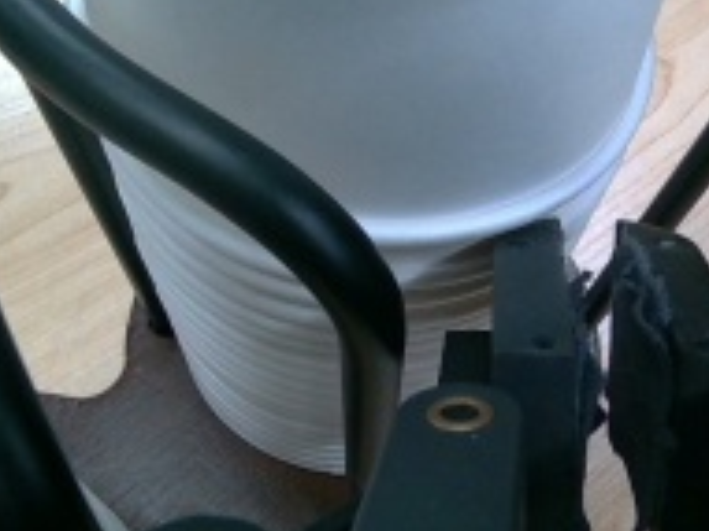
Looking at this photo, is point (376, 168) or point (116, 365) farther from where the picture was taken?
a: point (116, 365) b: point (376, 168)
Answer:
a
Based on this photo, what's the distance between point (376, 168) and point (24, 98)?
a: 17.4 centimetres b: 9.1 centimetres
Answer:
a
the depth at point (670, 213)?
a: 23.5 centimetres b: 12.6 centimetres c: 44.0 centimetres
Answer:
b
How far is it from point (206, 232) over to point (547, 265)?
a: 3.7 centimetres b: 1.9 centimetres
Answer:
a
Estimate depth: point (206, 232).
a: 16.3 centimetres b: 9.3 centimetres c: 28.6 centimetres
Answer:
b
